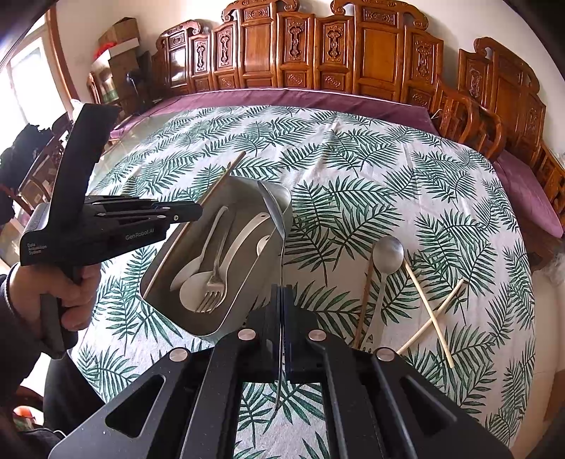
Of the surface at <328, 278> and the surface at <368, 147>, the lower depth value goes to the surface at <328, 278>.
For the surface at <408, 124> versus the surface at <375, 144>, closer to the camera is the surface at <375, 144>.
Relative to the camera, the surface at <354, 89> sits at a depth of 93.0 centimeters.
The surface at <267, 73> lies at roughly 103.5 centimeters from the camera.
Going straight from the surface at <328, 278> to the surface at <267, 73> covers 131.1 centimeters.
